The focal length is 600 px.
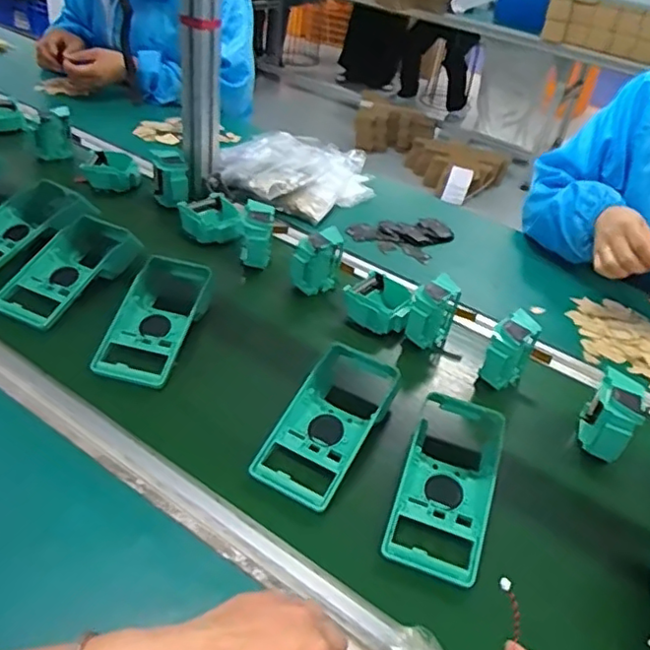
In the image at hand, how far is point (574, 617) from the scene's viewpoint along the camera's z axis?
0.487 meters

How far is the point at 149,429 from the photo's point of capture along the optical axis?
72.6 centimetres

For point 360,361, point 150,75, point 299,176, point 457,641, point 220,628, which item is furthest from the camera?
point 150,75

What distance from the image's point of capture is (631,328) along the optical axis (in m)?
0.832

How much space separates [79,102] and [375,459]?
1.120 m

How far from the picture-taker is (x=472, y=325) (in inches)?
30.02

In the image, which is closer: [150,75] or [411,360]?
[411,360]

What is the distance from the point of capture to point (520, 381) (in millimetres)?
727

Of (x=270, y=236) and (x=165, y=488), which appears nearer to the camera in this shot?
(x=165, y=488)

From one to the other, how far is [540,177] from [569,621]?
2.620ft

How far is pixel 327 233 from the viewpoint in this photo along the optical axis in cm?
79.2

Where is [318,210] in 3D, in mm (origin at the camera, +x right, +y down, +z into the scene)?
(-10, -187, 981)

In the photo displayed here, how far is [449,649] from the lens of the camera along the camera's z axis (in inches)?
18.53

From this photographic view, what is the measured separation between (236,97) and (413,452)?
42.39 inches

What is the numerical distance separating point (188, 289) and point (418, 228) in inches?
15.79

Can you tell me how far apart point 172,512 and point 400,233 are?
60.9 cm

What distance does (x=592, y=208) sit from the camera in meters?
0.901

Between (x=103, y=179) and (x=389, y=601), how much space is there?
780 mm

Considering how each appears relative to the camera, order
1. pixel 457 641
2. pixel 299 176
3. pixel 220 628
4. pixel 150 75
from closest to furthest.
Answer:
pixel 220 628 < pixel 457 641 < pixel 299 176 < pixel 150 75

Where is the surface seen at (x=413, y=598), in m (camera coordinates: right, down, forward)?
(0.072, 0.224, 0.492)

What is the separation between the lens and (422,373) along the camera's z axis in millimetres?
736

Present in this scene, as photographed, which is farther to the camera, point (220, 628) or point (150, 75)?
point (150, 75)

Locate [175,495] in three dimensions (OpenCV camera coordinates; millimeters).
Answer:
(-131, 150, 529)
